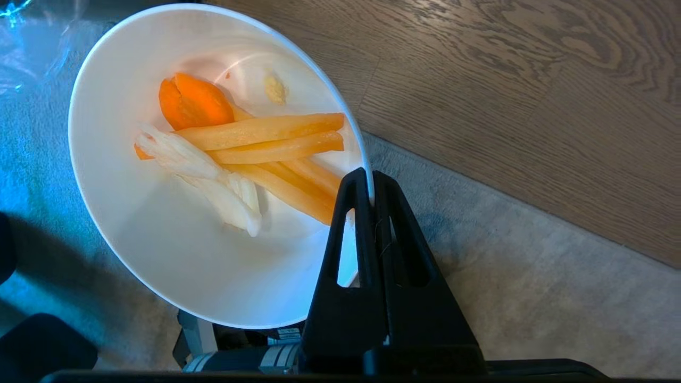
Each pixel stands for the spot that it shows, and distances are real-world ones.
Operator: distance from the point at (546,306) to the point at (247,50)?
Robot: 36.7 in
Operator: Out of the point at (546,306) and the point at (408,117), which is closer in?
Robot: the point at (408,117)
Operator: Let me know the depth of the point at (247,50).
Robot: 5.2 in
Operator: How far away does the point at (258,84) sit from the point where this was shot?
Robot: 5.6 in
Operator: How long would a straight line from the point at (406,47) to the point at (408,117) be?
Robot: 5.1 in
